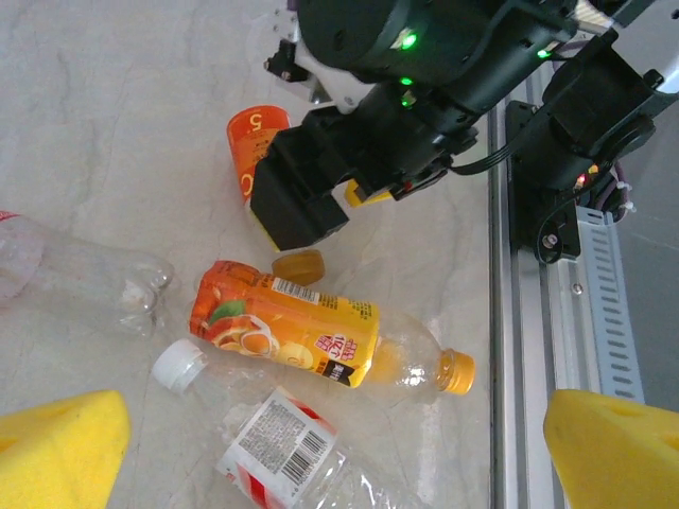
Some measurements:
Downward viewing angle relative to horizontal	61°
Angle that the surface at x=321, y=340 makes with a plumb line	62°
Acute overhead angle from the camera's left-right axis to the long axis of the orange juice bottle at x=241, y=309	5°
